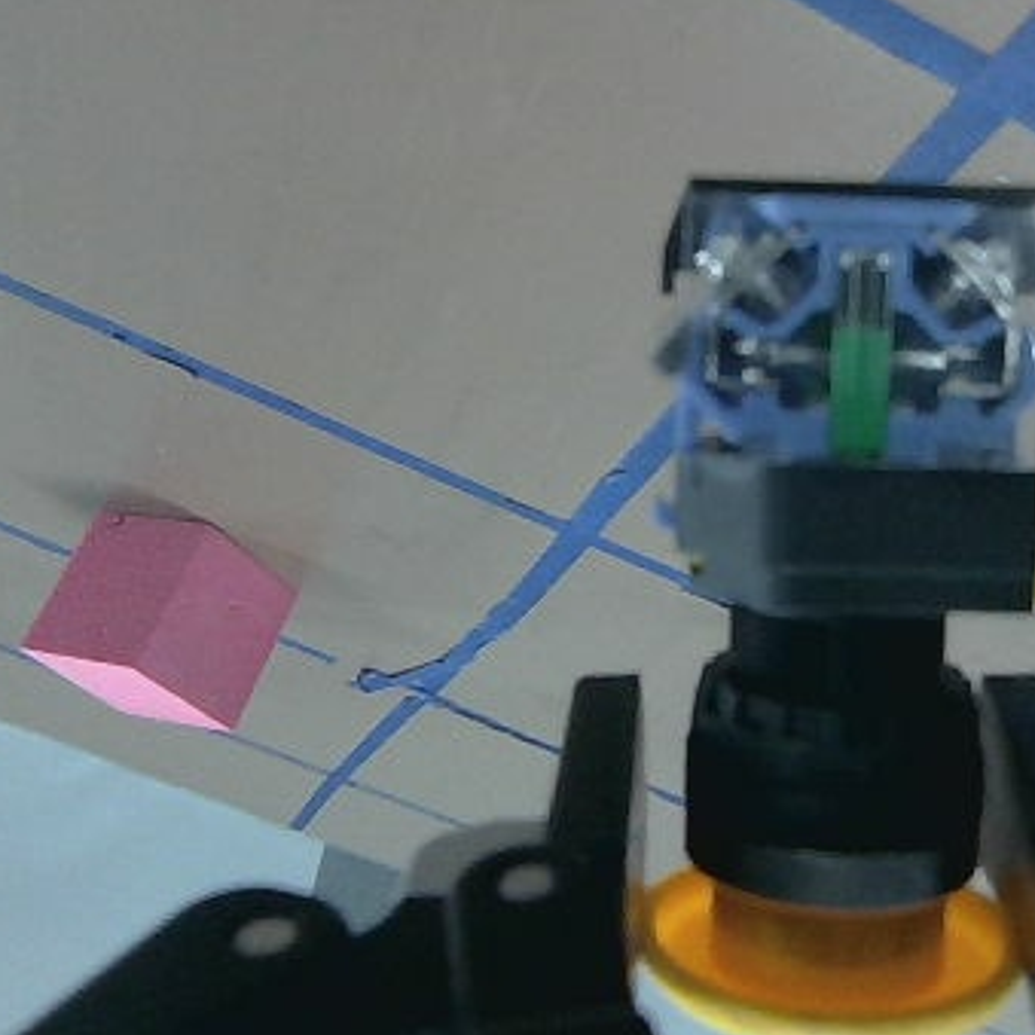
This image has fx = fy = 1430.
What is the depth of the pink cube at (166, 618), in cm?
51.3
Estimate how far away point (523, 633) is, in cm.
52.1
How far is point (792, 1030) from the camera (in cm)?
12.5
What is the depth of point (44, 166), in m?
0.336
